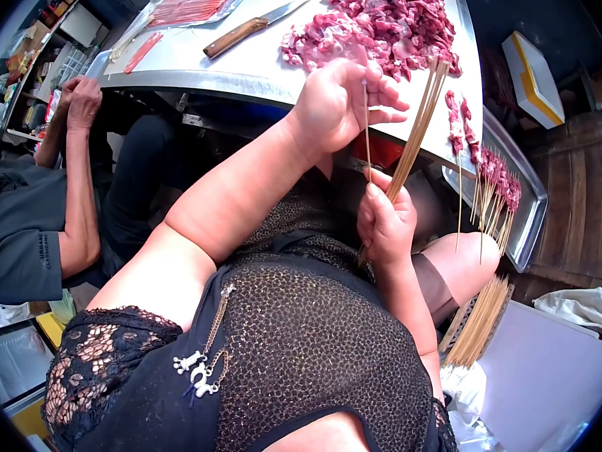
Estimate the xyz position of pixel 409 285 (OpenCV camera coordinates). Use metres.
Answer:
(0.145, 0.080, 0.277)

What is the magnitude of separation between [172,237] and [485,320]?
860 mm

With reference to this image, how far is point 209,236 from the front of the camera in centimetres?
23.6

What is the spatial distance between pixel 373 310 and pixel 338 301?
0.156 ft

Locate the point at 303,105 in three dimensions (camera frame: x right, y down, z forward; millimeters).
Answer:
(3, -114, 197)

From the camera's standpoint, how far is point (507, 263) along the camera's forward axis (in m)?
0.556

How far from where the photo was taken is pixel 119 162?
368mm

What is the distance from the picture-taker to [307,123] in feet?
0.670

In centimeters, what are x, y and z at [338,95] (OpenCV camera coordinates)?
(3.5, -12.1, 18.9)

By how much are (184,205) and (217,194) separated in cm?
4.2

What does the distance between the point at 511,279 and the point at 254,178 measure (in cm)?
95.0

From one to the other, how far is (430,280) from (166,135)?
55.6cm

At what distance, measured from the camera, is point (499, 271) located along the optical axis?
0.545 m

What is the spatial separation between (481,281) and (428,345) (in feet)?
0.469

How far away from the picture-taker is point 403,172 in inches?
9.58

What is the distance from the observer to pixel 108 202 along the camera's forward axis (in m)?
0.399

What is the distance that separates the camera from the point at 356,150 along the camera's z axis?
2.163 feet

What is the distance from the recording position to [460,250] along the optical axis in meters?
0.349
